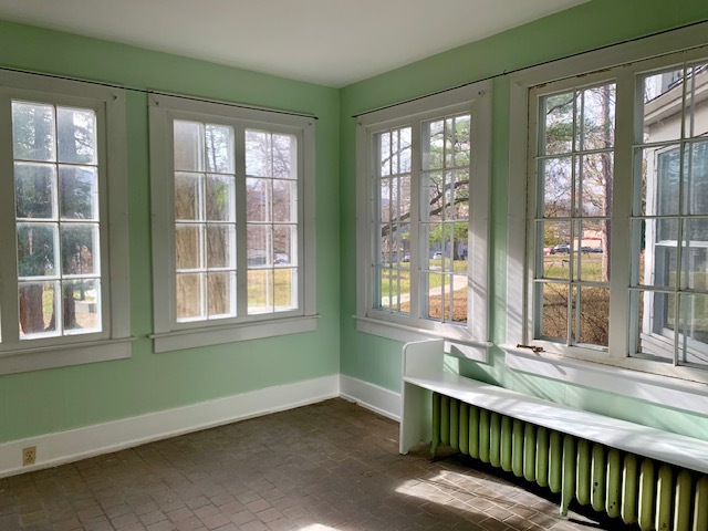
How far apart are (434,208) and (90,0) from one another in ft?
9.16

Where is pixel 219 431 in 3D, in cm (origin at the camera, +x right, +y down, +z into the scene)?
(-112, 139, 445)

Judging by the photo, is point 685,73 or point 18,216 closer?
point 685,73

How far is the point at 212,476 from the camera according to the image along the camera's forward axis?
365 centimetres

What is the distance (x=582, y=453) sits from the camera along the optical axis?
297 centimetres

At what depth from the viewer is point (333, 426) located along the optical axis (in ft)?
14.9

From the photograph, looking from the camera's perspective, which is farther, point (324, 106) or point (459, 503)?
point (324, 106)

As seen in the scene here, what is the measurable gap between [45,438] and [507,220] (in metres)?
3.63

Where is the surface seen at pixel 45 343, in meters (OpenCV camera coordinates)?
(-2.18, 0.55, 3.77)

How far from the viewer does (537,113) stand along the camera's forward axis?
358 cm

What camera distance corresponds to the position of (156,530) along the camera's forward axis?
3000mm

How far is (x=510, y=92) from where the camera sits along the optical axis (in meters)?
3.70

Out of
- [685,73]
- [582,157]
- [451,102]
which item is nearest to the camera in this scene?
[685,73]

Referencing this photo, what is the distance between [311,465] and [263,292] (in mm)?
1673

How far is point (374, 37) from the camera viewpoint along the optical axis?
3.88 m

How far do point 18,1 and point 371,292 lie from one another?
340 cm

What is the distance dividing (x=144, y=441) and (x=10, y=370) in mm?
1123

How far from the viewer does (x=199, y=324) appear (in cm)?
447

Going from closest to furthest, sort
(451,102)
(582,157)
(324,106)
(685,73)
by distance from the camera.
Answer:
1. (685,73)
2. (582,157)
3. (451,102)
4. (324,106)

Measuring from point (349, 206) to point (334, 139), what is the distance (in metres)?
0.68

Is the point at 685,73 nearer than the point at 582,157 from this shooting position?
Yes

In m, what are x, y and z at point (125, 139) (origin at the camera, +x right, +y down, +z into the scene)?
(-1.73, -0.95, 4.04)

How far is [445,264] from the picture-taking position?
431cm
